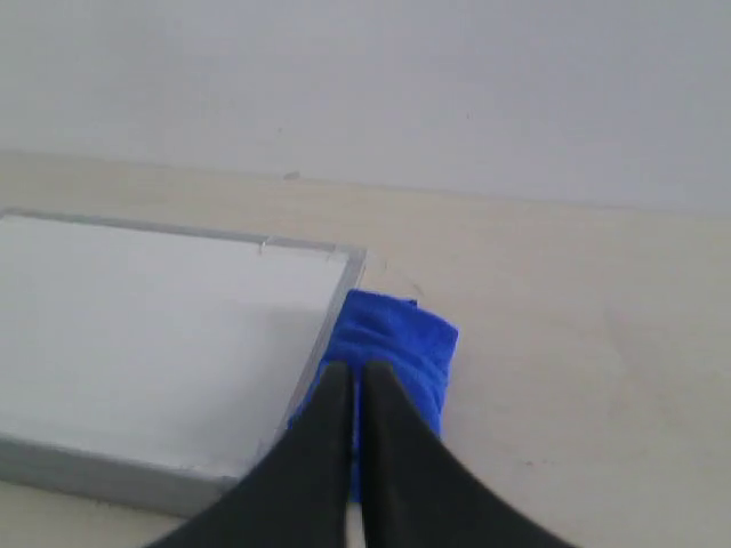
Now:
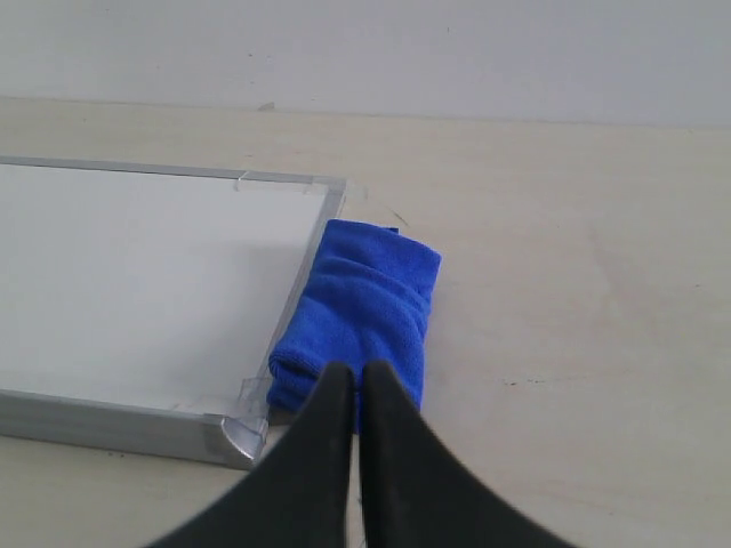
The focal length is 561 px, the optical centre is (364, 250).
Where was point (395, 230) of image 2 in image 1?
[414, 302]
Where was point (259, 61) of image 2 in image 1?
[289, 133]
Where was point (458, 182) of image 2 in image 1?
[475, 257]
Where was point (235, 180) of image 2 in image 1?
[259, 245]
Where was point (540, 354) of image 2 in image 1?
[556, 435]
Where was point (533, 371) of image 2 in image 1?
[549, 453]
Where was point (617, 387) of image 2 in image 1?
[633, 474]
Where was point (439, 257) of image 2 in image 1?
[456, 331]
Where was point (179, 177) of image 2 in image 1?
[206, 239]
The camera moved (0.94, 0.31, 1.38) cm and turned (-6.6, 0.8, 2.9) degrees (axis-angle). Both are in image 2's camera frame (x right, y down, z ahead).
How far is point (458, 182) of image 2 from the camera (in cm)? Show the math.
Match in image 1: (475, 257)
Lens distortion: small
With the camera's turn undone = (475, 257) rotated by (6.6, -0.8, -2.9) degrees = (466, 187)
Parallax in x = 466 - 458 = 8 px, too small to triangulate
Depth by eye: about 53.9 cm
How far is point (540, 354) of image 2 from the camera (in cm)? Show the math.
Match in image 1: (556, 435)
Lens distortion: small
With the camera's turn undone = (556, 435) rotated by (6.6, -0.8, -2.9) degrees = (549, 356)
Parallax in x = 549 - 540 = 9 px, too small to triangulate
Depth by eye: about 35.7 cm
